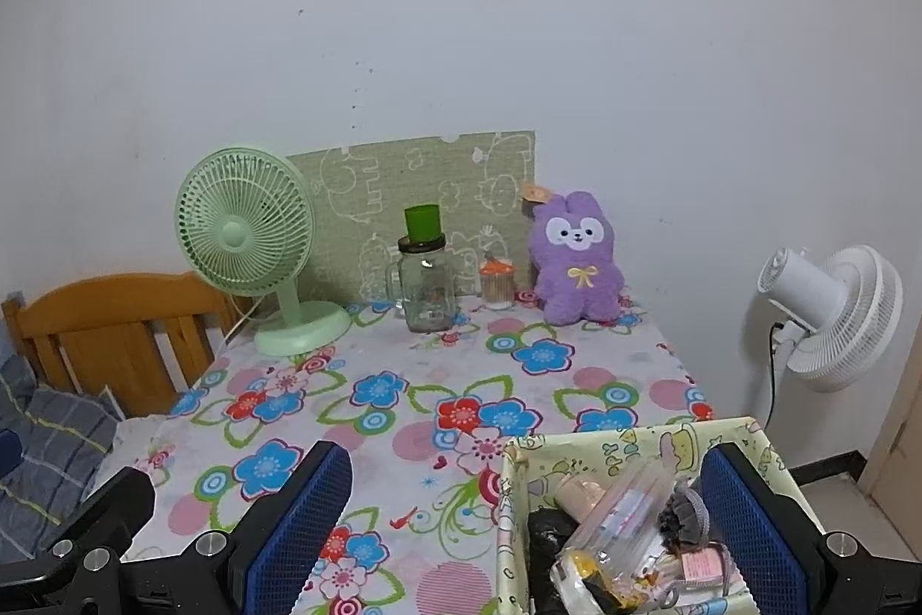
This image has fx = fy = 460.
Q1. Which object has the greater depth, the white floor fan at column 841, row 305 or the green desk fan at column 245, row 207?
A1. The white floor fan.

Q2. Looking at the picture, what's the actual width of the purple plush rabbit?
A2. 11.8 centimetres.

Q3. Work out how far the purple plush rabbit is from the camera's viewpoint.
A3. 69.3 centimetres.

